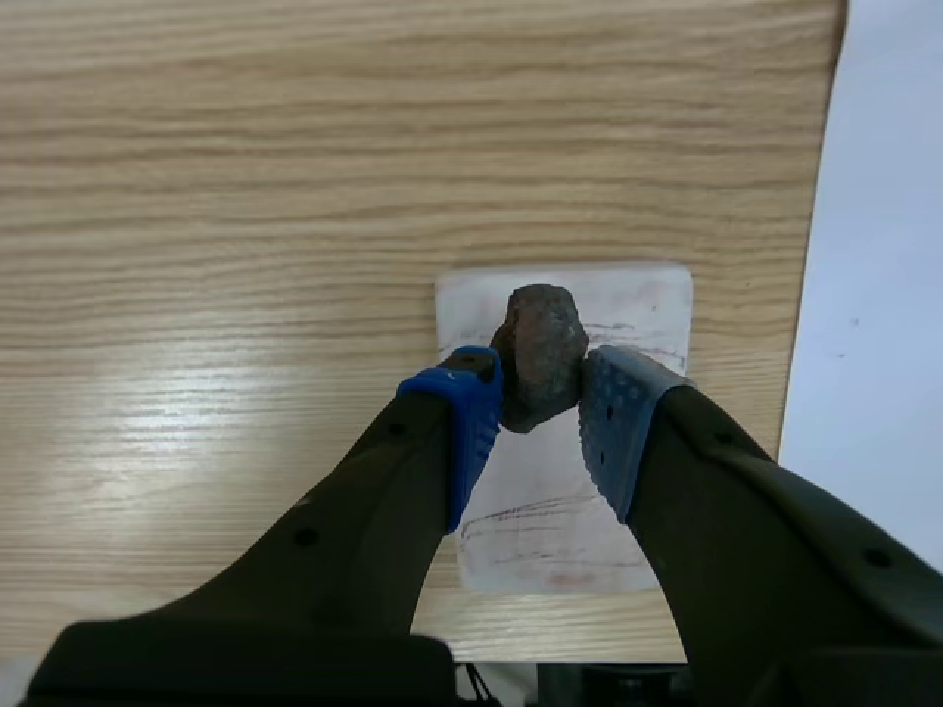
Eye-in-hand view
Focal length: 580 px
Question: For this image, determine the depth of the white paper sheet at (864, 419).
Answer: 16.0 centimetres.

